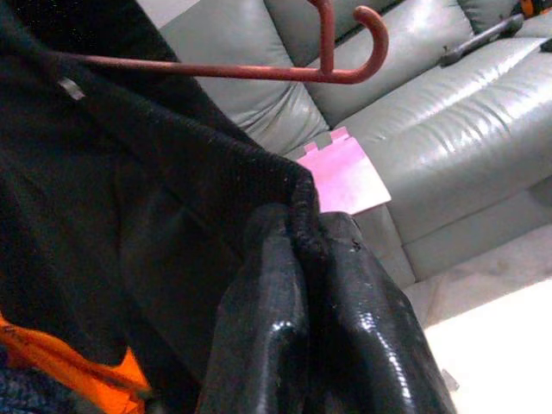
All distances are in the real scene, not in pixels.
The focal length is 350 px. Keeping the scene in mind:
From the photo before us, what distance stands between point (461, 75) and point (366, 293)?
109.2 cm

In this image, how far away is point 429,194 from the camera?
2.385ft

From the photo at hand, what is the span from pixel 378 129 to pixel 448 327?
1.732 feet

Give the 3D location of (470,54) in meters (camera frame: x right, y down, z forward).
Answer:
(0.583, -0.455, 1.057)

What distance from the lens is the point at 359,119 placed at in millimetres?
1084

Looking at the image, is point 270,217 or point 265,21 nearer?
point 270,217

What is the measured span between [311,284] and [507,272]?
3.214 feet

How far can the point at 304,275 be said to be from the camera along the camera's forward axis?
6.8 centimetres

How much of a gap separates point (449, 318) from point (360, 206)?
1.294 feet

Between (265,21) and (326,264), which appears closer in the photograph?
(326,264)

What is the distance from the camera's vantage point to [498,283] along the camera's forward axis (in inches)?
33.38

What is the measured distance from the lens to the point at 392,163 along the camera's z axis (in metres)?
0.772

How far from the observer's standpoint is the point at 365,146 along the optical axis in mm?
882

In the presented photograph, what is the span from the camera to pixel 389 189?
72.7 centimetres

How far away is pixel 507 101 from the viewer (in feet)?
2.420

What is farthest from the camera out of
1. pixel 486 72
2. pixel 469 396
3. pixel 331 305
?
pixel 486 72

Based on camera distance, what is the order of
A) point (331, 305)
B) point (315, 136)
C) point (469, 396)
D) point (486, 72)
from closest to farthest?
point (331, 305)
point (469, 396)
point (486, 72)
point (315, 136)

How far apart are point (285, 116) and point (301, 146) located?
125 millimetres

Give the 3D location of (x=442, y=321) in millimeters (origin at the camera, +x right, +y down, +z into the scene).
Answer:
(401, 285, 850)

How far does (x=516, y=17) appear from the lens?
100.8cm

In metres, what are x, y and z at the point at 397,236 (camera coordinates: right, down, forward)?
(0.261, 0.070, 0.770)

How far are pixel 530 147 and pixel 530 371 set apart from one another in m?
0.446

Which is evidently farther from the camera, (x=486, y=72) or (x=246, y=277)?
(x=486, y=72)
